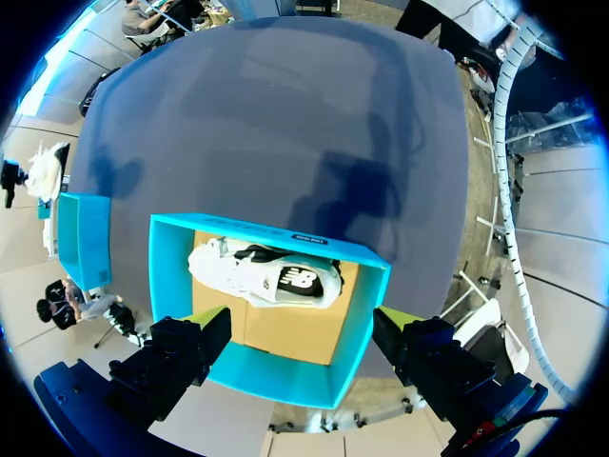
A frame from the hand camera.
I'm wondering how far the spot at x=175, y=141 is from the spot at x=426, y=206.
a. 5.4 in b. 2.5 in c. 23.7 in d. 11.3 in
c
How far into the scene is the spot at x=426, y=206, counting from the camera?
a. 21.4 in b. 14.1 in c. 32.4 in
b
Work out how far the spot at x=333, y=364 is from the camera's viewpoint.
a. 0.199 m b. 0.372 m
b
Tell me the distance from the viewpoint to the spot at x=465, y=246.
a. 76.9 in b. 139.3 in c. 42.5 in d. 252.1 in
c
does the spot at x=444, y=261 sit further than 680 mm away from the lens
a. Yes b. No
b
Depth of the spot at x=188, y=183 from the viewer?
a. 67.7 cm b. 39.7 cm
b
